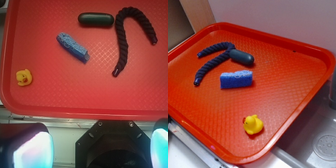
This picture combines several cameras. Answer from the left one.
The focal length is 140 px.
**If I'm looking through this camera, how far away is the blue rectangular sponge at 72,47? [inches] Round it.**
10

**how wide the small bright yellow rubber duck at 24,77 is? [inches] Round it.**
1

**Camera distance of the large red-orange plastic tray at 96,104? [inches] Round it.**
11

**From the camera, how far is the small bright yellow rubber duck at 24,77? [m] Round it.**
0.26

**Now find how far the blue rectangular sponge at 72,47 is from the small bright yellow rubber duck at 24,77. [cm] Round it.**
11

